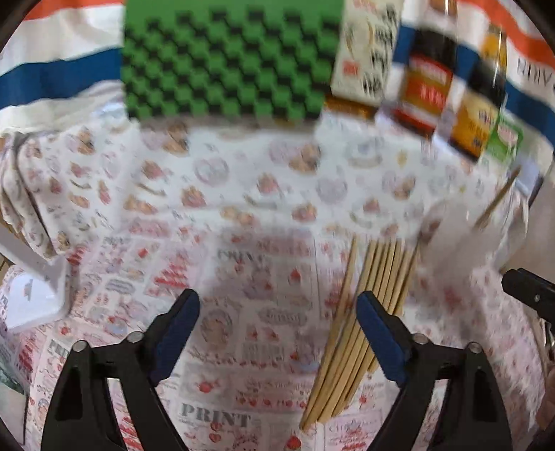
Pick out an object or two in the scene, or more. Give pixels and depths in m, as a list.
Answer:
- green checkered box (223, 57): 0.123 m
- translucent white cup (452, 236): 0.205 m

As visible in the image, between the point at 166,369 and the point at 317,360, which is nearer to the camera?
the point at 166,369

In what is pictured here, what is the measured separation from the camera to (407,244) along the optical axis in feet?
0.94

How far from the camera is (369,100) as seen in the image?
192 millimetres

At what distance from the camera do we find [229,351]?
0.514 ft

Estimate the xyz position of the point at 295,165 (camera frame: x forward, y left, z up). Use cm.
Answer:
(21.6, -1.8, 6.0)

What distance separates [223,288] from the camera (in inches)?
7.96

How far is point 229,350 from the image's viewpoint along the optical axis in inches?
6.18

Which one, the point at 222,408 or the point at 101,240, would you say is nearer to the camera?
the point at 222,408

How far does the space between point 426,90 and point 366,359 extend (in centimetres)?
29.0

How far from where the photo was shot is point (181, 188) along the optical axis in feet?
0.74

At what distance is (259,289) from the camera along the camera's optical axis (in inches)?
8.19

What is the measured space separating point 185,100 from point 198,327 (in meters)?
0.19

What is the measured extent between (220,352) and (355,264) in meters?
0.18

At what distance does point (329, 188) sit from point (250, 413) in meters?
0.23

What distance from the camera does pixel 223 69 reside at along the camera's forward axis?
0.13 m

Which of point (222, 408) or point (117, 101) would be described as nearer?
point (222, 408)

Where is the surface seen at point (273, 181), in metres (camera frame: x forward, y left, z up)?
(0.229, 0.004, 0.047)
